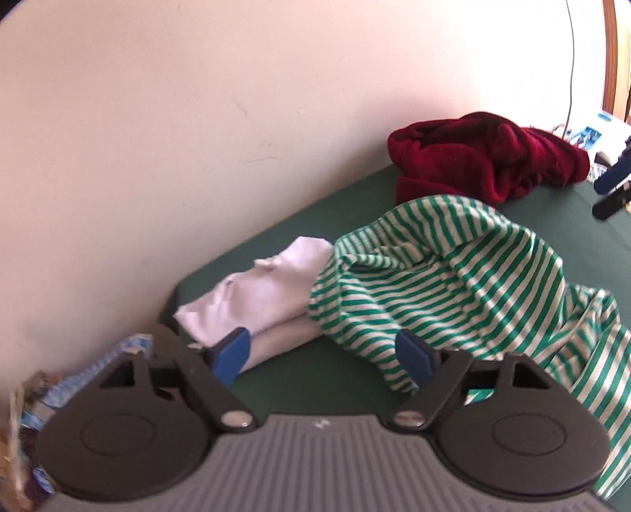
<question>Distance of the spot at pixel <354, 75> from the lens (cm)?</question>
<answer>41.8 cm</answer>
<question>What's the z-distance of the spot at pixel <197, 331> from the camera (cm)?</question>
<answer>35.4 cm</answer>
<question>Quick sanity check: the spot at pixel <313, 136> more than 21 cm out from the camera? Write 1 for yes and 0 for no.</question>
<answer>1</answer>
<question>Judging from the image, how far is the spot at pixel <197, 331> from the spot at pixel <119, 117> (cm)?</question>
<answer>33.0 cm</answer>
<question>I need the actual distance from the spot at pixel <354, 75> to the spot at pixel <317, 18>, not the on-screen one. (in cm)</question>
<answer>12.0 cm</answer>
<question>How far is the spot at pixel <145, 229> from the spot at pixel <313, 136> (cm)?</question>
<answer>32.8 cm</answer>
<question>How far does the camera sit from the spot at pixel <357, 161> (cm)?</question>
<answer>52.7 cm</answer>
